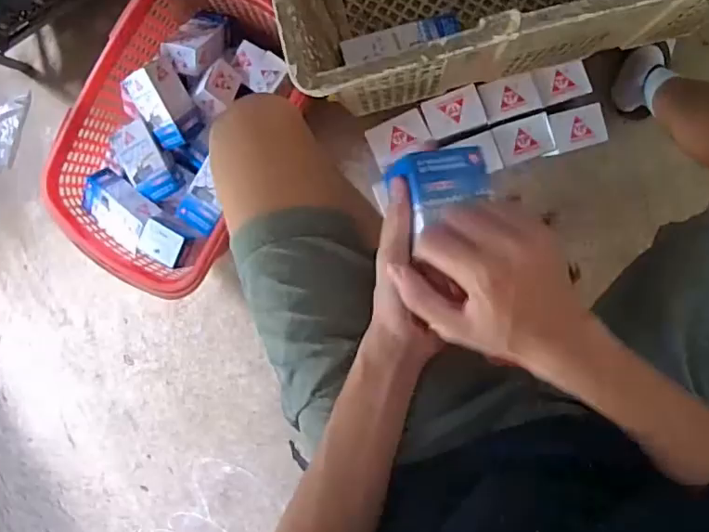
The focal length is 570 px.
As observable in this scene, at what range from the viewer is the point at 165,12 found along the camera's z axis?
793 mm

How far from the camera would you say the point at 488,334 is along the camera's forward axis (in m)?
0.360

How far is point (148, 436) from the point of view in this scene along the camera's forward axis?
105.2 cm

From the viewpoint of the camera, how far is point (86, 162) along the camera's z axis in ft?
2.717

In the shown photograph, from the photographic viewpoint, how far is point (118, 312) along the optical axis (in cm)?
102.8

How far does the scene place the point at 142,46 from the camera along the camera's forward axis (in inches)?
31.87

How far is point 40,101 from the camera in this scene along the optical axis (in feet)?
3.356

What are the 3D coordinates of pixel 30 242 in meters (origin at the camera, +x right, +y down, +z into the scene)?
(-0.676, -0.025, 1.050)

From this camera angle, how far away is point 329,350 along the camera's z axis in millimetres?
456

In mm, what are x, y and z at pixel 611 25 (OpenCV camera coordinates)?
(248, -227, 473)

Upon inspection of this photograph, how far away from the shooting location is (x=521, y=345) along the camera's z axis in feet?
1.178

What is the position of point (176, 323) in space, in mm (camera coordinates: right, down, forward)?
(-331, 112, 1026)
